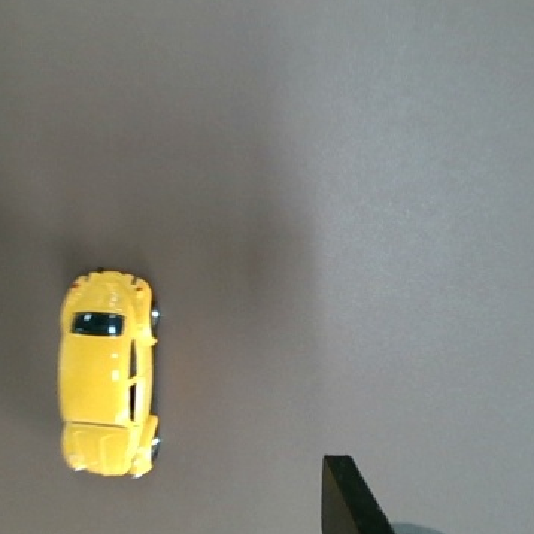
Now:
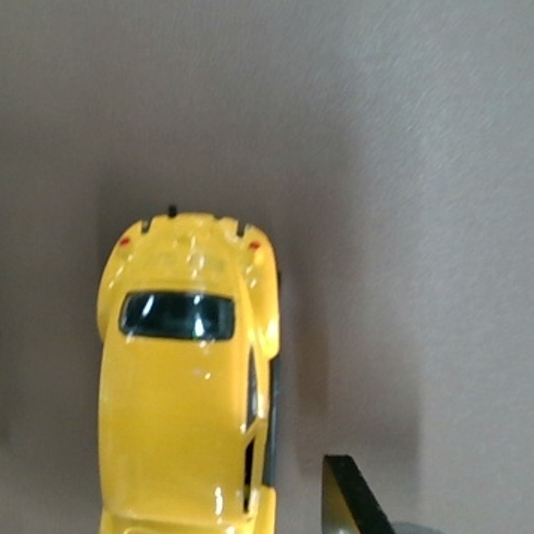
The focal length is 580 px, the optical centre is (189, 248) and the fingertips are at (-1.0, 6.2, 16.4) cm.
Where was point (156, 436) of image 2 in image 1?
[88, 383]
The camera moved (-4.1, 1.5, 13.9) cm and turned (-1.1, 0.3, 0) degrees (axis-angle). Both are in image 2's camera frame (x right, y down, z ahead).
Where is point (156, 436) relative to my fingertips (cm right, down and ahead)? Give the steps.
Same point in image 1: (88, 383)
Lens distortion: small
With the camera's turn undone = (88, 383) rotated by (1.1, -0.3, 0) degrees = (85, 371)
Parallax in x = 85 - 156 = -71 px
Pixels from centre = 85 - 189 = -104 px
Depth = (focal length * move right - pixels from centre * move ahead) / parallax = (580 * (-4.1) - (-104) * 13.9) / (-71) = (-2378 - (-1445.6)) / (-71) = -932.4 / (-71) = 13.1 cm
Right of the camera = (x - centre x) * depth / focal length = (156 - 189) * 13.1 / 580 = -0.7 cm
Down from the camera = (y - centre y) * depth / focal length = (436 - 248) * 13.1 / 580 = 4.2 cm
From the fingertips = (right, down, depth) - fingertips = (-0.7, 4.2, 13.1) - (-1.0, 6.2, 16.4) = (0.3, -2.0, -3.3) cm
Is that point where the fingertips would close? no
